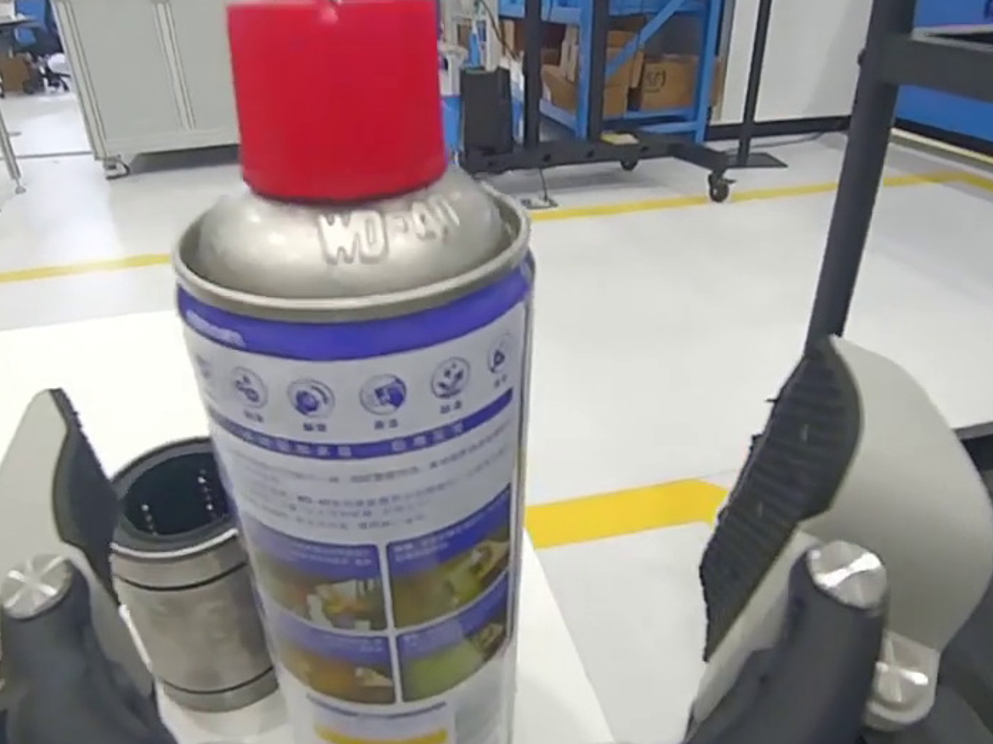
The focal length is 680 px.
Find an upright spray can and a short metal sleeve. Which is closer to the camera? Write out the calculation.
Upright spray can: at (362, 478), depth ≈ 11.6 cm
Short metal sleeve: at (181, 591), depth ≈ 18.1 cm
Compare the depths: 11.6 < 18.1
Closer: upright spray can
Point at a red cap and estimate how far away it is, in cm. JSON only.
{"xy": [339, 96], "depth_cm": 9.9}
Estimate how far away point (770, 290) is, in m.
1.741
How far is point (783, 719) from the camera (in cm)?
6.4
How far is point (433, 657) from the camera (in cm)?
13.9
